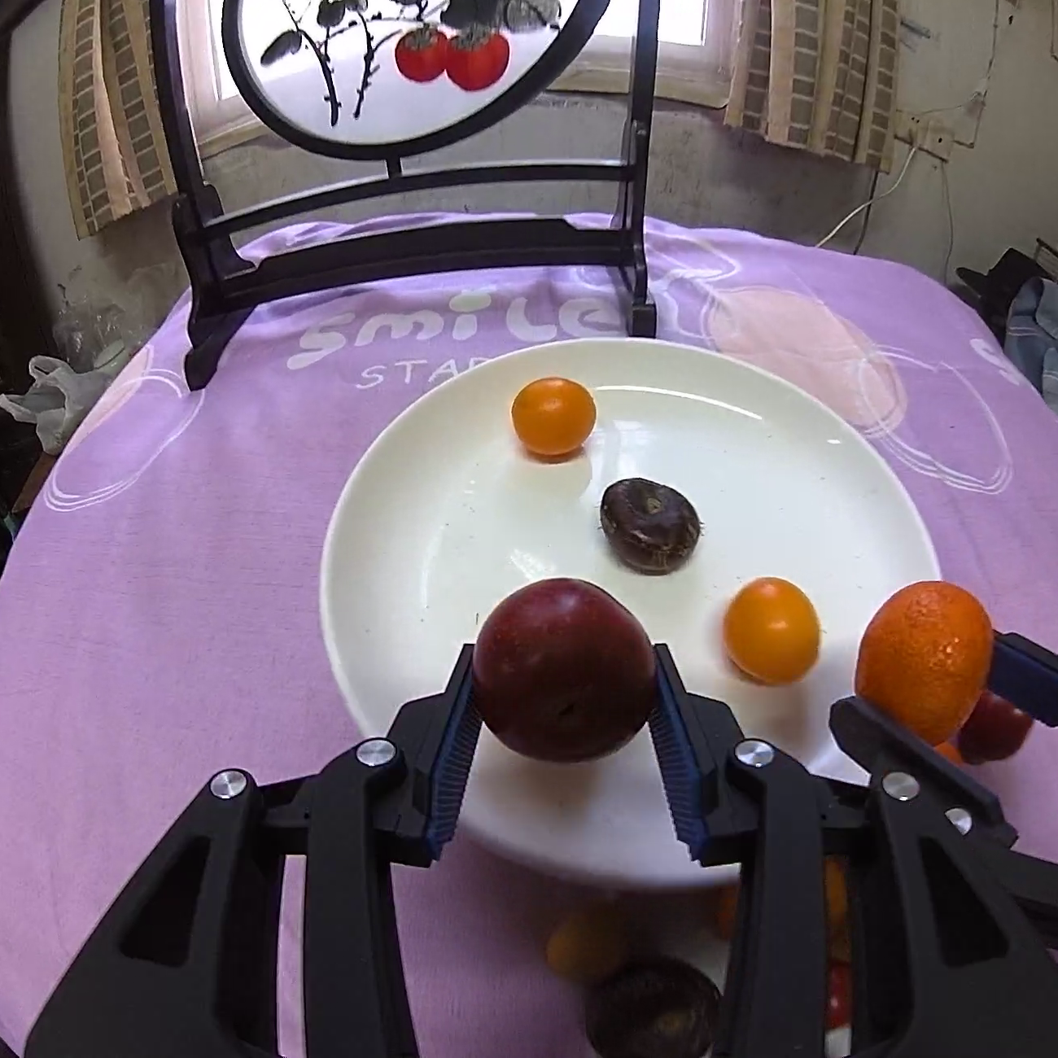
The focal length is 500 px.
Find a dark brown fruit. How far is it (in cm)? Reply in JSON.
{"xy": [650, 526], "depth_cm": 19.3}
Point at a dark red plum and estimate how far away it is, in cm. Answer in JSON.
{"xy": [563, 670], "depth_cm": 9.5}
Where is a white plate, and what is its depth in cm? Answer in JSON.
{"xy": [425, 522], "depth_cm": 21.4}
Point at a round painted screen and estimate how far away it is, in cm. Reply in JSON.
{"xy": [417, 237], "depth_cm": 31.6}
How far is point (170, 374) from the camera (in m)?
0.300
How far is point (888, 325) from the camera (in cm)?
34.4
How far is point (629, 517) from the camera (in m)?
0.194
